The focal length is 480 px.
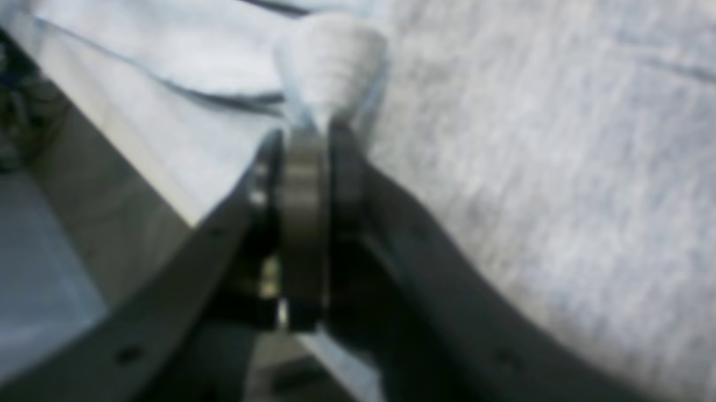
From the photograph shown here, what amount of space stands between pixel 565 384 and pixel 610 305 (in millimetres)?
88

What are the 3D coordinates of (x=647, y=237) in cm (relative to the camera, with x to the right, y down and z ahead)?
(7.5, 0.9, 13.2)

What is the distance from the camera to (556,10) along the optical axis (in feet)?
0.496

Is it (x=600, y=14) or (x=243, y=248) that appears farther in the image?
(x=600, y=14)

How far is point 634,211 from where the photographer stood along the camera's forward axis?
134 millimetres

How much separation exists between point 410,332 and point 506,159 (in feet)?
0.312

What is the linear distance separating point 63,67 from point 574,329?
37.9 cm

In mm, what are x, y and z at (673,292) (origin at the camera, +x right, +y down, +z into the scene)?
(78, 23, 127)

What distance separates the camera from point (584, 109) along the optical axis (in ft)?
0.473

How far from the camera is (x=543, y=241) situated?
146 millimetres

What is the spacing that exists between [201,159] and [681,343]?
20.9 cm

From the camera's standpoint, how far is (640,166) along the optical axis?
135mm

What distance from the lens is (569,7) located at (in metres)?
0.149

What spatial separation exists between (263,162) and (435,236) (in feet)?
0.123

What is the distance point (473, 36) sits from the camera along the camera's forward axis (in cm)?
16.3

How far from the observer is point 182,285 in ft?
0.229

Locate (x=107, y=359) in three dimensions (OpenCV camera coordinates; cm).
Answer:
(-3.0, 1.9, 5.6)

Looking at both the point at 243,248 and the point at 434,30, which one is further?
the point at 434,30

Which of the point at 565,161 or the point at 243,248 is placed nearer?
the point at 243,248

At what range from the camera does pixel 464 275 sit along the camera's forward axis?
74 mm

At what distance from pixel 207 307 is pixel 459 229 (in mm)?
107
